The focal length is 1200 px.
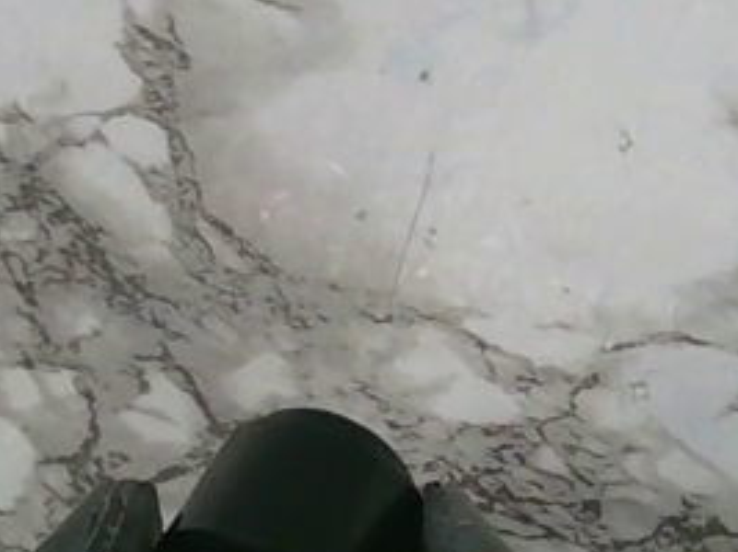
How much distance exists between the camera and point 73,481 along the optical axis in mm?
268

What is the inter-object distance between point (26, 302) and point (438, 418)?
0.327 ft

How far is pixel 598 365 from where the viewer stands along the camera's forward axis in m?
0.242

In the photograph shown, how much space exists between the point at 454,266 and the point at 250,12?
2.86 inches

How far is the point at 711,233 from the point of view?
23.9cm

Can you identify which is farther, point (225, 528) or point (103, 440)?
point (103, 440)

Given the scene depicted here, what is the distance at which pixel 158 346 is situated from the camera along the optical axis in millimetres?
266

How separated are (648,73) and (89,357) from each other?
135 mm

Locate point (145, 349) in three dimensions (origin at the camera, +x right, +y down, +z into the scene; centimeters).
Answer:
(-5.0, 1.7, 26.6)

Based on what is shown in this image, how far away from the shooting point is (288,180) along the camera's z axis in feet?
0.858

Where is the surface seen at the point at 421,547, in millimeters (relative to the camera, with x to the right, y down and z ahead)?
(6, 33, 144)

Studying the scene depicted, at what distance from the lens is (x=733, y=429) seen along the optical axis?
235 millimetres

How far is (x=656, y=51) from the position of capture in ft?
0.804

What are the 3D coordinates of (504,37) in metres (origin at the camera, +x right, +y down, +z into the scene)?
(0.028, -0.049, 0.252)

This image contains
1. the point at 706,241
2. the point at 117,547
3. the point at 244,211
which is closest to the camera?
the point at 117,547

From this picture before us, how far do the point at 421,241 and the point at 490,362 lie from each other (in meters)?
0.029

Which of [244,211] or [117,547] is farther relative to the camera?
[244,211]

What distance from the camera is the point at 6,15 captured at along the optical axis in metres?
0.281

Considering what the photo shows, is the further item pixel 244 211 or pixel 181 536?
pixel 244 211

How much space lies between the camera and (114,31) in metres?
0.274

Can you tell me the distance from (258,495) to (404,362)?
0.117m

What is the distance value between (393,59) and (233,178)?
0.043 meters

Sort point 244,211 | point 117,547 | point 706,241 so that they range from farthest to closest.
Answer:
point 244,211, point 706,241, point 117,547
